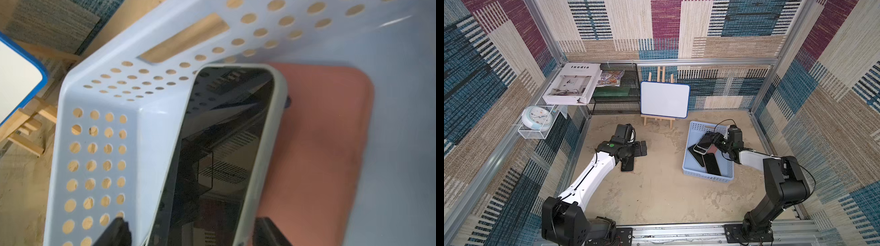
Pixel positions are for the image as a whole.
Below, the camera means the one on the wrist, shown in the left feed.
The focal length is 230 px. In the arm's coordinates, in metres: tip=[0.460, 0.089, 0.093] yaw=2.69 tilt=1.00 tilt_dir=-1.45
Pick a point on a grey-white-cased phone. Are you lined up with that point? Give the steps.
Grey-white-cased phone: at (220, 169)
Spot straight below the gripper: (241, 221)
Error right in the image ≈ -0.013 m
Error up in the image ≈ 0.026 m
Image right, in the arm's axes = (cos(yaw), sin(yaw)) = (cos(2.69), sin(2.69)) = (-0.900, 0.436)
Image up, in the arm's axes = (-sin(yaw), cos(yaw)) = (-0.436, -0.900)
Move = error right · image right + error up · image up = -0.013 · (-0.900, 0.436) + 0.026 · (-0.436, -0.900) = (0.000, -0.029) m
New position = tip + move = (0.460, 0.089) + (0.000, -0.029) = (0.460, 0.060) m
Length of the move = √(0.000² + (-0.029)²) = 0.029 m
Lined up (within 0.02 m)? 0.029 ≥ 0.02, so no
